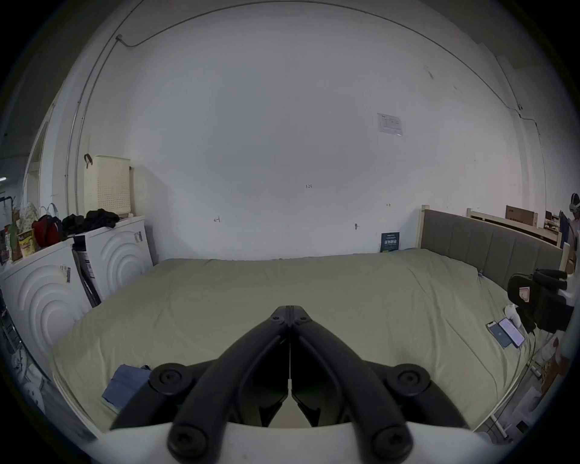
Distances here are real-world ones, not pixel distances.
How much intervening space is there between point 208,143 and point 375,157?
120.9 centimetres

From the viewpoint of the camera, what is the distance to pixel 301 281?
2.644 ft

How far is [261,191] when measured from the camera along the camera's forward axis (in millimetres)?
1118

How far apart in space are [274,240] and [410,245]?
1145 millimetres

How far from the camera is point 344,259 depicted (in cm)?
105.7

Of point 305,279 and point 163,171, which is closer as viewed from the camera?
point 305,279

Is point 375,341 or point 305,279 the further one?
point 305,279

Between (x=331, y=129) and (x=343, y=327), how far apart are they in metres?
1.17

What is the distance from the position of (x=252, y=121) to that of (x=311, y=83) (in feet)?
1.78

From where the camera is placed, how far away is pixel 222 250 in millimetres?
1196

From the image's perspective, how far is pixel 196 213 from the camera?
1.13 metres

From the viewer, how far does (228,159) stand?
1.06 m

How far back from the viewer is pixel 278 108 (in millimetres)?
996

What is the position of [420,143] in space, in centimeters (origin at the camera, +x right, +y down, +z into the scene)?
(110.4, -75.4, 105.0)

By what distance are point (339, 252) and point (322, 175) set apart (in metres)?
0.56

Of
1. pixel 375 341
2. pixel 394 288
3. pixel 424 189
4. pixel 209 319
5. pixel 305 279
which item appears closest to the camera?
pixel 375 341

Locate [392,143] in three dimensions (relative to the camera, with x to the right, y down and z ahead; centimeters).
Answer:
(79.0, -68.8, 106.0)

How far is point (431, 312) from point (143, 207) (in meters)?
1.96

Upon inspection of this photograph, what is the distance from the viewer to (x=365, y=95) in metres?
0.97

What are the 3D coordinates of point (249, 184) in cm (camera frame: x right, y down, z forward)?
(-27.2, -32.4, 110.6)

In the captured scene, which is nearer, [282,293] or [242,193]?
[282,293]

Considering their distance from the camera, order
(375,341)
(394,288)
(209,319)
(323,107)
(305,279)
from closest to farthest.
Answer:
(375,341) → (209,319) → (394,288) → (305,279) → (323,107)

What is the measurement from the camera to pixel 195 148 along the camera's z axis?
1030mm
